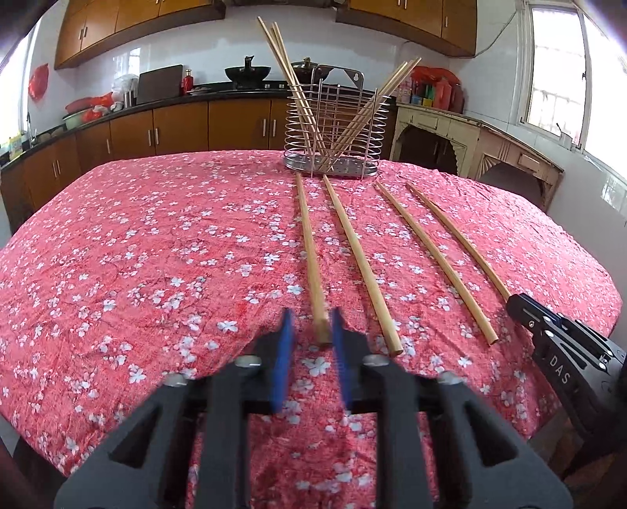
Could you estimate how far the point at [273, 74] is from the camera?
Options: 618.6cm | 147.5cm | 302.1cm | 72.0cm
147.5cm
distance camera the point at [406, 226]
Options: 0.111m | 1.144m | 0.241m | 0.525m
0.241m
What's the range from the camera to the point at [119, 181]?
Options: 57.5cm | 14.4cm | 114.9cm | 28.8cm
28.8cm
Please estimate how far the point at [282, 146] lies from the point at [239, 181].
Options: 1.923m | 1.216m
1.216m
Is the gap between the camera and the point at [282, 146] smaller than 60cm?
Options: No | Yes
No
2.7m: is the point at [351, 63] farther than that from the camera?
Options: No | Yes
No
